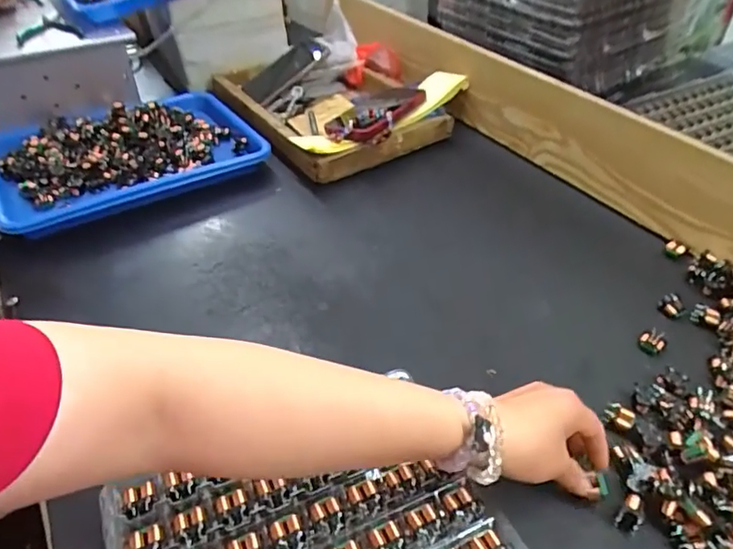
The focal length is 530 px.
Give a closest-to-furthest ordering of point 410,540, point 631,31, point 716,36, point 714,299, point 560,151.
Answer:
point 410,540 < point 714,299 < point 560,151 < point 631,31 < point 716,36

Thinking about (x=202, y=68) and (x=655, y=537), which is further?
(x=202, y=68)

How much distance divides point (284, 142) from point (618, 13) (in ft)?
1.833

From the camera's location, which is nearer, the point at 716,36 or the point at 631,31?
the point at 631,31

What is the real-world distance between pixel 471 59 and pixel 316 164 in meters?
0.323

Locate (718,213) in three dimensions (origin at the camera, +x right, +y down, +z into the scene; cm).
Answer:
(40.6, -7.0, 60.7)

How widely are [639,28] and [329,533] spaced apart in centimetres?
92.0

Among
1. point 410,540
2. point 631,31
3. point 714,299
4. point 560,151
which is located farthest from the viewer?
point 631,31

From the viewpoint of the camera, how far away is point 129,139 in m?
0.722

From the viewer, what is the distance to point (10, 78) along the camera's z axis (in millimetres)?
730

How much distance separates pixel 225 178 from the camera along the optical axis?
0.704 meters

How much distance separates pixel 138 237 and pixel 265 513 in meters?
0.400

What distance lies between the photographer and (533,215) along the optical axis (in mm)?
673

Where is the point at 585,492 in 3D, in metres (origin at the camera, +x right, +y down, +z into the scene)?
(0.154, 0.153, 0.371)

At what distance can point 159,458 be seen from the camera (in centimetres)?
27.1

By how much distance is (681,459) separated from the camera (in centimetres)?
38.5

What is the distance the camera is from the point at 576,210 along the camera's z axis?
26.98 inches

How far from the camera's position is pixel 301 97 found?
0.873m

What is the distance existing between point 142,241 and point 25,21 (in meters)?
0.465

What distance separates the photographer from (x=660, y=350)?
1.606 feet

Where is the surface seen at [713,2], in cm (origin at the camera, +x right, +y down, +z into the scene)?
(110.1, -86.6, 167.2)

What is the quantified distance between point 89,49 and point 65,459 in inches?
27.34

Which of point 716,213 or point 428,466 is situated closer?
point 428,466
